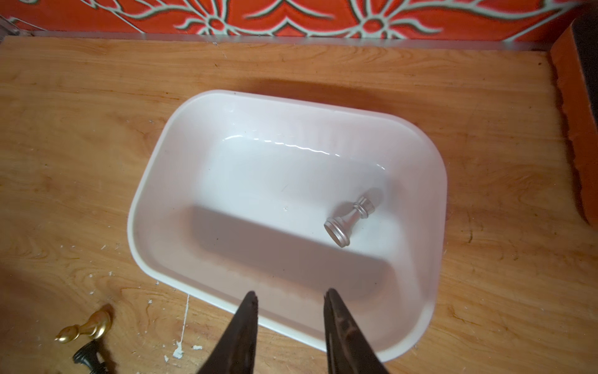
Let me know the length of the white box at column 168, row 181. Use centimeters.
Approx. 24.9 centimeters
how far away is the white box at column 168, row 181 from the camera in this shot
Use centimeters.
Approx. 21.5 centimeters
